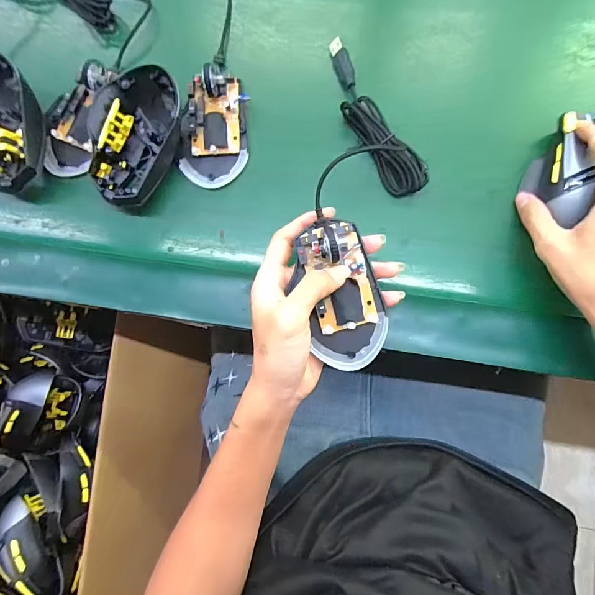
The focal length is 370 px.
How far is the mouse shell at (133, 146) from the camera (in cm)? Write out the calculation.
Edges: (133, 68), (133, 209)
Physical span ≈ 12.6 cm
Span in the image = 209 - 68 = 141 px
Distance from the camera = focal length × physical span / span in the image = 370 × 12.6 / 141 = 33.1 cm
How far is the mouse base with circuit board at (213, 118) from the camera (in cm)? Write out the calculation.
Edges: (214, 62), (204, 189)
Physical span ≈ 11.5 cm
Span in the image = √((214 - 204)² + (189 - 62)²) = 127 px
Distance from the camera = focal length × physical span / span in the image = 370 × 11.5 / 127 = 33.5 cm
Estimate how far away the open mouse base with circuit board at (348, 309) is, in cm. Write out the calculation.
Edges: (312, 224), (365, 367)
Physical span ≈ 11.5 cm
Span in the image = √((365 - 312)² + (367 - 224)²) = 153 px
Distance from the camera = focal length × physical span / span in the image = 370 × 11.5 / 153 = 27.8 cm
